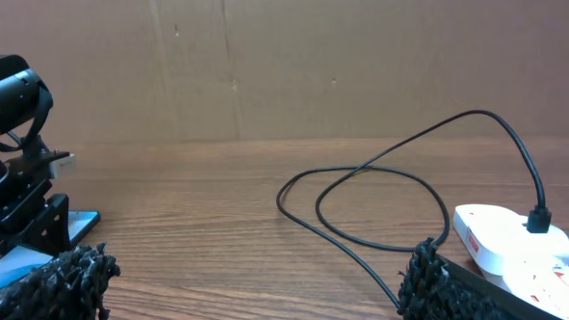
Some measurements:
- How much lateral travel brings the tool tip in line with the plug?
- Right 9.1 inches
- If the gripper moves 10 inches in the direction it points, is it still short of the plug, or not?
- No
